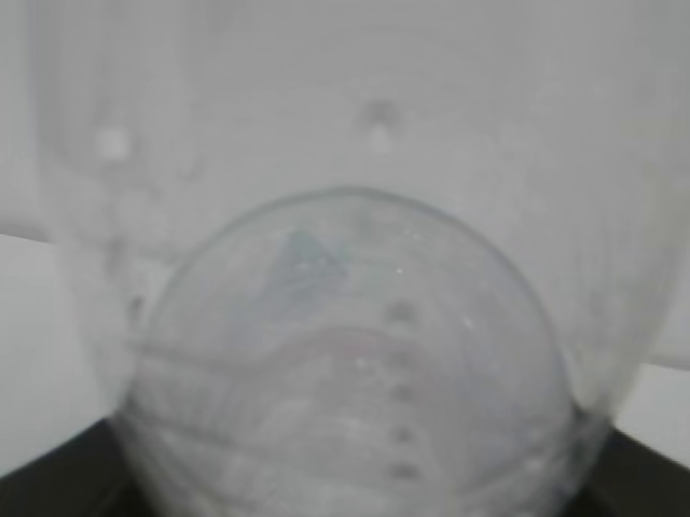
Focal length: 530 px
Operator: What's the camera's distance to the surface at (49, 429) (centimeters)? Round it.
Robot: 36 cm
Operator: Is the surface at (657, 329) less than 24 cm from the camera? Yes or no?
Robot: no
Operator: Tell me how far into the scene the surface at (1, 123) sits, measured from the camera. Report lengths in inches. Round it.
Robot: 19 in
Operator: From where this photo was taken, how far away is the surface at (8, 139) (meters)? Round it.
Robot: 0.48 m
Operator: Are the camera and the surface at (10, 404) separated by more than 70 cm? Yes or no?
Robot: no
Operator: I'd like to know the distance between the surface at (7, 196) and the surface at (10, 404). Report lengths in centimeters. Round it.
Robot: 24 cm
